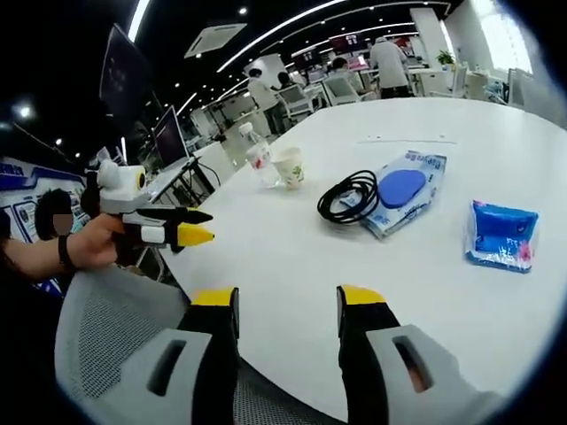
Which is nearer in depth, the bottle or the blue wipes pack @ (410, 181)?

the blue wipes pack

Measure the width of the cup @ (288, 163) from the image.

about 5.4 cm

